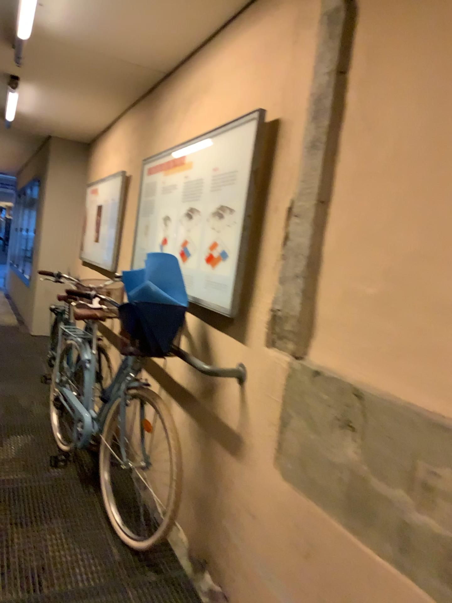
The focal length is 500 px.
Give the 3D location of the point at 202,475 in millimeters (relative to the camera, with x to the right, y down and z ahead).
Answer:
(-107, 855, 2348)

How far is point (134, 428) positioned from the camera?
230 centimetres

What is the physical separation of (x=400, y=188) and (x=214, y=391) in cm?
130

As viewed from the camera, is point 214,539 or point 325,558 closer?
point 325,558

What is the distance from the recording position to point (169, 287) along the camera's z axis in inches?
93.2

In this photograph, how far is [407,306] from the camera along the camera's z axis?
4.64 ft

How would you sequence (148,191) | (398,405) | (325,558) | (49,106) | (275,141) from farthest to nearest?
(49,106) > (148,191) > (275,141) > (325,558) > (398,405)

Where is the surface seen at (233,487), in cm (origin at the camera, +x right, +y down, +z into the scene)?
(3, 80, 206)

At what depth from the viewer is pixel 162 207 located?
3.18 metres

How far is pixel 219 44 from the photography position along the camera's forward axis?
2.79 m

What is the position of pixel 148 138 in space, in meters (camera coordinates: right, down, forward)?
(-0.58, -1.18, 3.76)

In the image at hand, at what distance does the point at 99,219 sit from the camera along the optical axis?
16.0 ft

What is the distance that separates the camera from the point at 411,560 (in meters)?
1.23

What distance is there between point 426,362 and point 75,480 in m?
2.16

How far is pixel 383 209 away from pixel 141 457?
1.49 m

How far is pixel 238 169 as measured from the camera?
7.29 ft

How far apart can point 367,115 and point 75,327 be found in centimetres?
224

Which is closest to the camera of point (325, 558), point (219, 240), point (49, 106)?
point (325, 558)

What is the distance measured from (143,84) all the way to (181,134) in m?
1.01

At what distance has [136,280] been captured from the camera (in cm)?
230

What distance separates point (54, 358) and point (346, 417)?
7.58 ft

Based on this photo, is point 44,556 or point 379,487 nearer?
point 379,487

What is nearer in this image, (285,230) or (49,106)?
(285,230)
